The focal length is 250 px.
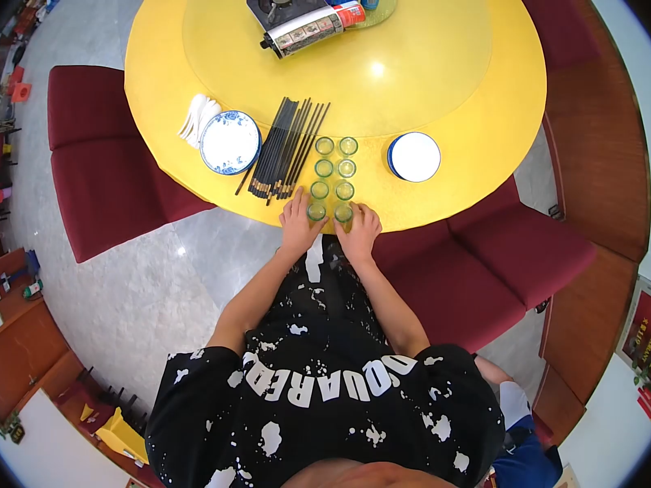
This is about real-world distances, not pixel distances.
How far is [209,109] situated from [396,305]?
2.185ft

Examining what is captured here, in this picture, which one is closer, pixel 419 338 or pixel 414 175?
pixel 419 338

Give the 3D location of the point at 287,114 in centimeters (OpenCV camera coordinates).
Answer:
(-9.6, -32.6, 57.1)

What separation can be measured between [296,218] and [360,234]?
158 mm

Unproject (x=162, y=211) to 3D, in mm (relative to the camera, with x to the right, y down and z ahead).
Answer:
(-648, -129, 847)

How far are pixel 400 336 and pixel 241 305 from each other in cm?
30.8

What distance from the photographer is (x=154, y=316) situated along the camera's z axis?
66.75 inches

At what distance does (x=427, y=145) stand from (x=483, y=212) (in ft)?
1.76

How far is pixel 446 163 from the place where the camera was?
1.978 feet

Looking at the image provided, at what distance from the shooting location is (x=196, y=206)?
2.731 ft

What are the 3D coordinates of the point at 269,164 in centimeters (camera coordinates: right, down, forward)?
(-14.0, -20.1, 60.3)

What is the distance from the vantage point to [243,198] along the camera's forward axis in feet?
2.06

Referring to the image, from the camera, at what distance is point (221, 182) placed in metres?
0.61

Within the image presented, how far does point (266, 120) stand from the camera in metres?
0.57

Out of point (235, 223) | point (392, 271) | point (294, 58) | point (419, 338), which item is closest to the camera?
point (419, 338)

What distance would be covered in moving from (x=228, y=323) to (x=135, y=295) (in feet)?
6.24

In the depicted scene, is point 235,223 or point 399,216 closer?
point 399,216

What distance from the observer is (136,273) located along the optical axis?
1.58 metres

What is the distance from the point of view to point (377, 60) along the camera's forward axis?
1.724 ft

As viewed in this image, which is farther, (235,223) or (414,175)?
(235,223)

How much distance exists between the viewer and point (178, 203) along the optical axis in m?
0.83

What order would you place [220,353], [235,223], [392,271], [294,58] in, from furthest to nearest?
[235,223]
[392,271]
[294,58]
[220,353]

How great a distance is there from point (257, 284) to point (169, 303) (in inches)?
64.39
